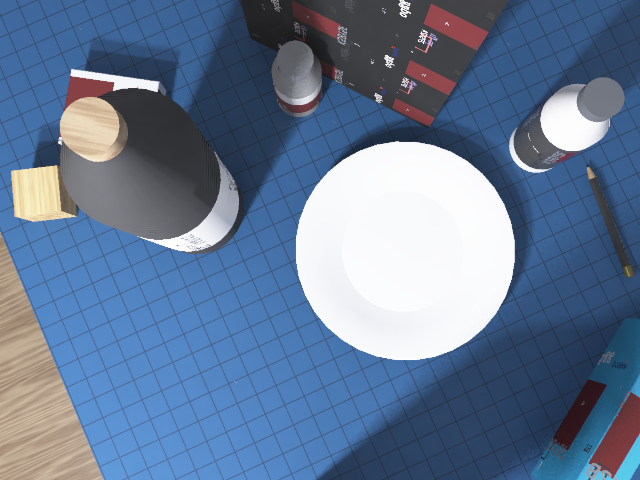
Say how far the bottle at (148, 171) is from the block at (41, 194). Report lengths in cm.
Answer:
27 centimeters.
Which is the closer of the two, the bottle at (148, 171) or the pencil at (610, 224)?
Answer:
The bottle.
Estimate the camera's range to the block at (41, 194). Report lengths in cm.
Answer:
62 centimeters.
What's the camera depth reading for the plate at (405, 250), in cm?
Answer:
66 centimeters.
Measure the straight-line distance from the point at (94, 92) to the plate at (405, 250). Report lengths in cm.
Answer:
32 centimeters.
